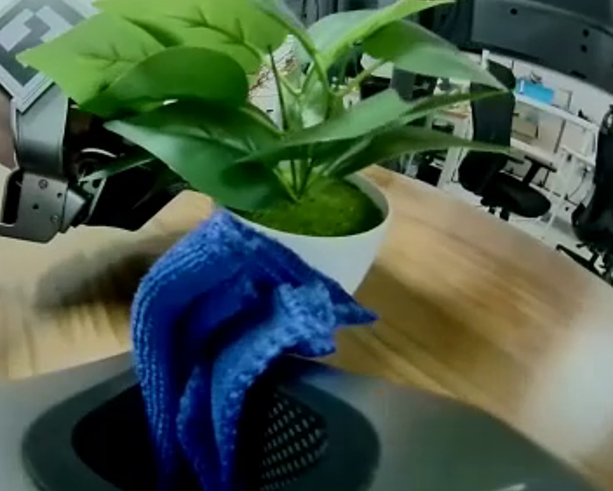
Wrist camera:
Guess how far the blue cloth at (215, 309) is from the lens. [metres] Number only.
0.076
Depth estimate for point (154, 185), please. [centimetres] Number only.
16.4
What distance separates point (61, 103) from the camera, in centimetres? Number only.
7.9
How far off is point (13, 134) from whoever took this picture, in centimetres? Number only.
6.9
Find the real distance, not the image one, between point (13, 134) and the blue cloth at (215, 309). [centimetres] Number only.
13.6
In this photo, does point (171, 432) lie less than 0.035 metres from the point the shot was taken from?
No.
